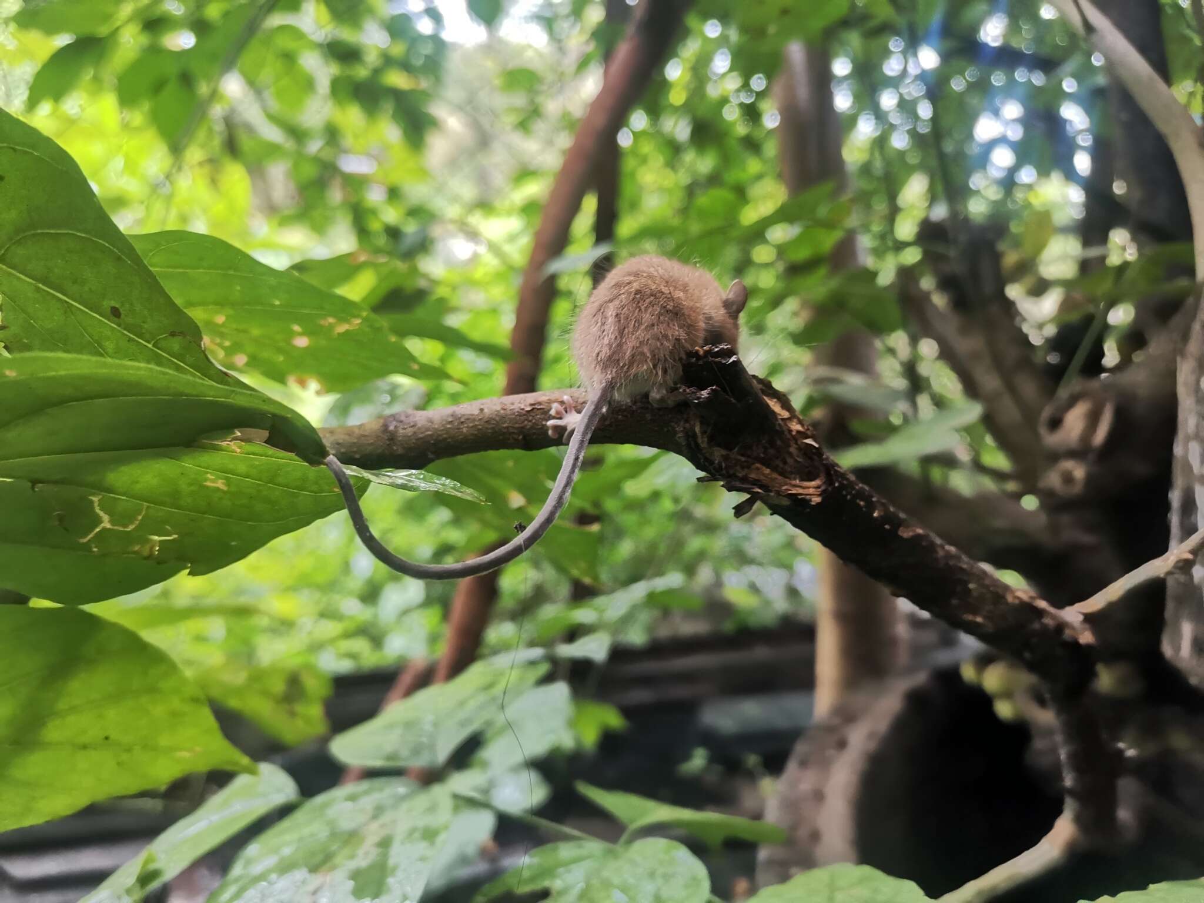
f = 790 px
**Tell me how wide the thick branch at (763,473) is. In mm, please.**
24

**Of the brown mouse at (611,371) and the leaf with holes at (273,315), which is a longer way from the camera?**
leaf with holes

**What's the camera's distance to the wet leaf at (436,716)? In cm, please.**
33.8

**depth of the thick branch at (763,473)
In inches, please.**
7.8

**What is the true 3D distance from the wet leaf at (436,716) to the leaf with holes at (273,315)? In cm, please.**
18.1

